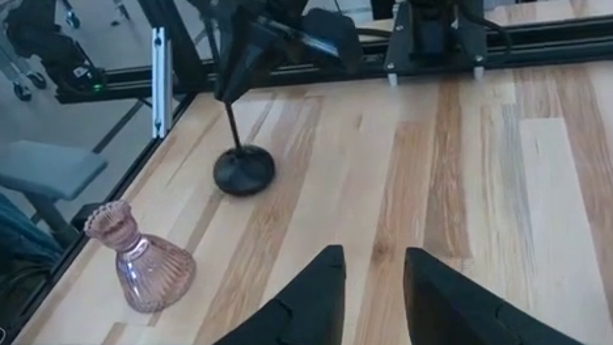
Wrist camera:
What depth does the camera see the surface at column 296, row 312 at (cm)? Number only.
6.9
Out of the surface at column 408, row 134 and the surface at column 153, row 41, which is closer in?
surface at column 408, row 134
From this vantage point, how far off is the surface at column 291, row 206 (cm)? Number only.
42.7
